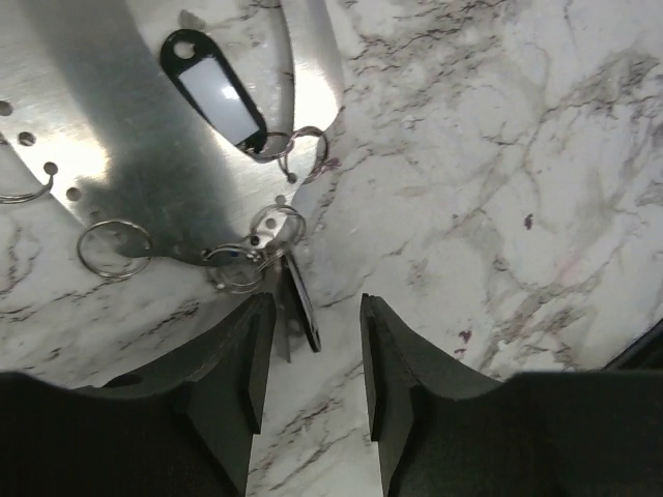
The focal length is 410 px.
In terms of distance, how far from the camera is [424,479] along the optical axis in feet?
0.204

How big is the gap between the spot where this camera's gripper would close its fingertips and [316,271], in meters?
0.031

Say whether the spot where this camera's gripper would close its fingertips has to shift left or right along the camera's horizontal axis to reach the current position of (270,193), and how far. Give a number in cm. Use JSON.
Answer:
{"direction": "left", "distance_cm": 1.9}

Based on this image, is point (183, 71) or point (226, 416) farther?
point (183, 71)

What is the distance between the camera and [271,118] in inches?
6.29

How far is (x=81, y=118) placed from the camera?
0.425 feet

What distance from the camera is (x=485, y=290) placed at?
232 millimetres

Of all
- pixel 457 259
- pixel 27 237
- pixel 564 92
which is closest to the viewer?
pixel 27 237

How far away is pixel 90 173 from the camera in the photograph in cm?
13.3

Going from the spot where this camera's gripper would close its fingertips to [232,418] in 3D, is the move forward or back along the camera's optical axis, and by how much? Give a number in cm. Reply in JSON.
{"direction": "back", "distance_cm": 6.0}

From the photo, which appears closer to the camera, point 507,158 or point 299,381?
point 299,381

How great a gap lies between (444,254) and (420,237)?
0.020 meters

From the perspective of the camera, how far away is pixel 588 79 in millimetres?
252

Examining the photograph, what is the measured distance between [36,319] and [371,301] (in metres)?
0.110

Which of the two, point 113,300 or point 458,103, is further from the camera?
point 458,103

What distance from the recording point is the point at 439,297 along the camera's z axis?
0.216 meters

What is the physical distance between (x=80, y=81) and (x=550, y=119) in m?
0.239

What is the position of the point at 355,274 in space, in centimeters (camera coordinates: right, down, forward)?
(1.0, 1.0, 18.9)

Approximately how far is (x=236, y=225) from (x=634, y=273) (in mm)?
313

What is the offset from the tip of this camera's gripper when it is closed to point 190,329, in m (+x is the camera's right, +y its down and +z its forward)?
(-0.049, 0.011, 0.007)

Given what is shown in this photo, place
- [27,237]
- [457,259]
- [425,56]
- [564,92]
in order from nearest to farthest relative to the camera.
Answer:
[27,237], [425,56], [457,259], [564,92]

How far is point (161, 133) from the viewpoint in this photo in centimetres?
14.1

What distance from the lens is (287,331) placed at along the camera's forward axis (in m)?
0.176

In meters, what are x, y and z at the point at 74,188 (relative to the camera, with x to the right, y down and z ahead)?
(-0.085, -0.021, 0.131)

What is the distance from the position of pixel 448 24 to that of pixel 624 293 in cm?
24.7

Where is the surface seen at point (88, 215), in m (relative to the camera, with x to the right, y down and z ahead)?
(-0.082, -0.013, 0.134)

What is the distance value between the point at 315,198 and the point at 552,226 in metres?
0.167
